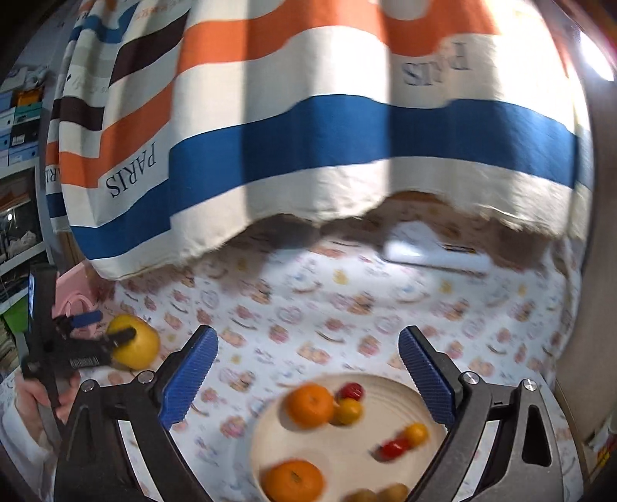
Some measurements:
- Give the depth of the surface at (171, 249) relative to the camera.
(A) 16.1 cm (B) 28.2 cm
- (B)
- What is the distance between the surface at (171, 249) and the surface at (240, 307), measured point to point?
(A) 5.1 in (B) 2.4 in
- (A)
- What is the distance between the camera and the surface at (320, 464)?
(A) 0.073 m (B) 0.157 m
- (B)
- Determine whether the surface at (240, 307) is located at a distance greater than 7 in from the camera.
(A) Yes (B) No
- (A)
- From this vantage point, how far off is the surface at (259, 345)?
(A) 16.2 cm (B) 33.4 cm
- (B)
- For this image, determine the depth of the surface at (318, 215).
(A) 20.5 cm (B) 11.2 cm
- (A)
